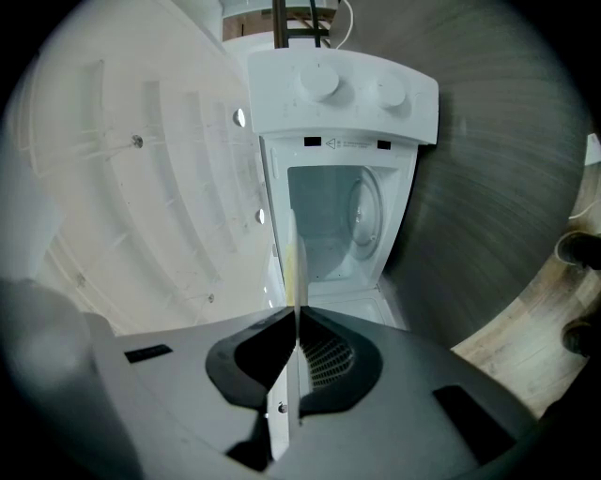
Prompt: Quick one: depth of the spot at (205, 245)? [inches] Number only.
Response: 151.0

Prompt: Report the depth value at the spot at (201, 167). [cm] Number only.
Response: 350.3

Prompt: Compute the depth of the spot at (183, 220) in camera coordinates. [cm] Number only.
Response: 303.3

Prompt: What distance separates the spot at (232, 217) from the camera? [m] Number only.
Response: 5.299

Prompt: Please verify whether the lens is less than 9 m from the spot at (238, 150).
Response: yes

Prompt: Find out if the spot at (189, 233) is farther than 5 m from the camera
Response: no

